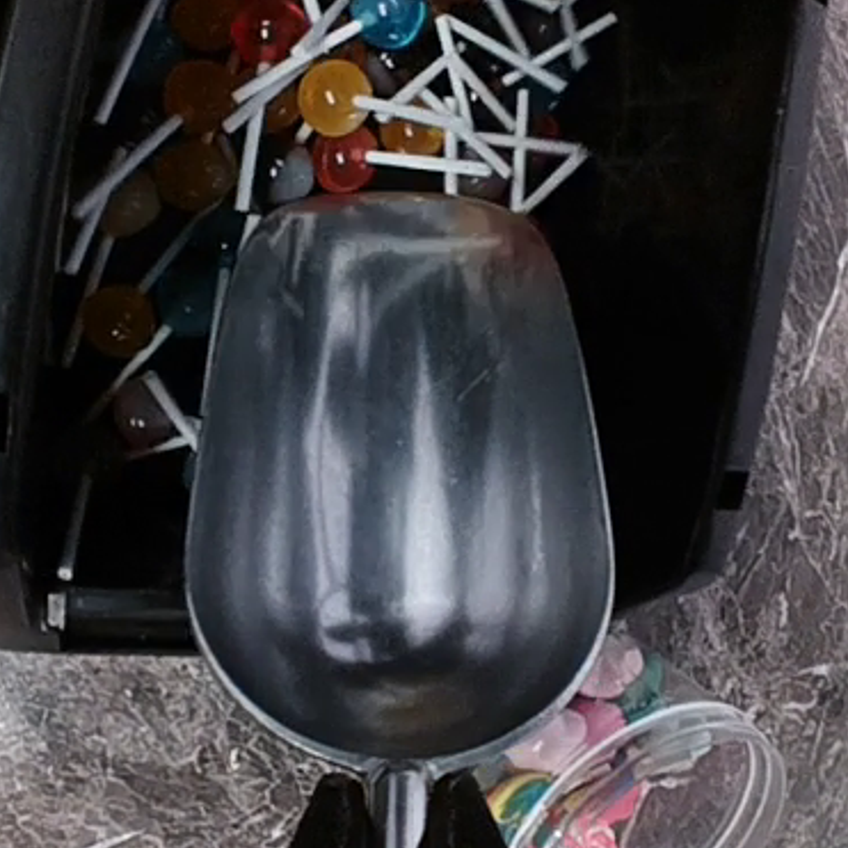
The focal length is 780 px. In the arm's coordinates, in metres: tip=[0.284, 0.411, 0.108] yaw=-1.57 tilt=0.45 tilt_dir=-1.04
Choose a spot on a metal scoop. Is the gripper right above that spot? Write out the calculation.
Metal scoop: pixel (396, 476)
Going straight down, the gripper lands at: (242, 553)
Error right in the picture ≈ 0.011 m
Error up in the picture ≈ 0.037 m
Picture right, in the arm's axes = (cos(yaw), sin(yaw)) = (cos(-1.57), sin(-1.57)) = (0.001, -1.000)
Picture up, in the arm's axes = (-sin(yaw), cos(yaw)) = (1.000, 0.001)
Move = error right × picture right + error up × picture up = 0.011 × (0.001, -1.000) + 0.037 × (1.000, 0.001) = (0.037, -0.011) m
Goal = tip + move = (0.284, 0.411) + (0.037, -0.011) = (0.321, 0.400) m
Length of the move = √(0.037² + (-0.011)²) = 0.039 m
Lined up (within 0.02 m)? 0.039 ≥ 0.02, so no
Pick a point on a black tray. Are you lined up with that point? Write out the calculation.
Black tray: pixel (780, 202)
Going straight down, the gripper lands at: (242, 553)
Error right in the picture ≈ 0.072 m
Error up in the picture ≈ 0.078 m
Picture right, in the arm's axes = (cos(yaw), sin(yaw)) = (cos(-1.57), sin(-1.57)) = (0.001, -1.000)
Picture up, in the arm's axes = (-sin(yaw), cos(yaw)) = (1.000, 0.001)
Move = error right × picture right + error up × picture up = 0.072 × (0.001, -1.000) + 0.078 × (1.000, 0.001) = (0.078, -0.072) m
Goal = tip + move = (0.284, 0.411) + (0.078, -0.072) = (0.362, 0.339) m
Length of the move = √(0.078² + (-0.072)²) = 0.106 m
Lined up (within 0.02 m)? 0.106 ≥ 0.02, so no
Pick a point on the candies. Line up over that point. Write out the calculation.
Candies: pixel (300, 65)
Going straight down, the gripper lands at: (242, 553)
Error right in the picture ≈ 0.011 m
Error up in the picture ≈ 0.104 m
Picture right, in the arm's axes = (cos(yaw), sin(yaw)) = (cos(-1.57), sin(-1.57)) = (0.001, -1.000)
Picture up, in the arm's axes = (-sin(yaw), cos(yaw)) = (1.000, 0.001)
Move = error right × picture right + error up × picture up = 0.011 × (0.001, -1.000) + 0.104 × (1.000, 0.001) = (0.104, -0.011) m
Goal = tip + move = (0.284, 0.411) + (0.104, -0.011) = (0.388, 0.400) m
Length of the move = √(0.104² + (-0.011)²) = 0.105 m
Lined up before moving (within 0.02 m)? 0.105 ≥ 0.02, so no
